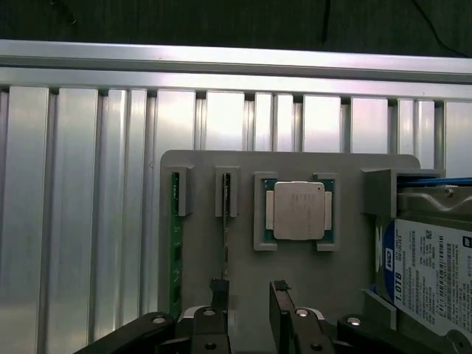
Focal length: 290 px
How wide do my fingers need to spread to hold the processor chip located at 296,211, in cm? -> 3.7 centimetres
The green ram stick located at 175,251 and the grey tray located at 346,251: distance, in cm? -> 13.2 centimetres
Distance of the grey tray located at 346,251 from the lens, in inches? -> 9.0 inches
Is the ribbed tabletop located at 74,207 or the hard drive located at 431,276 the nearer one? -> The hard drive
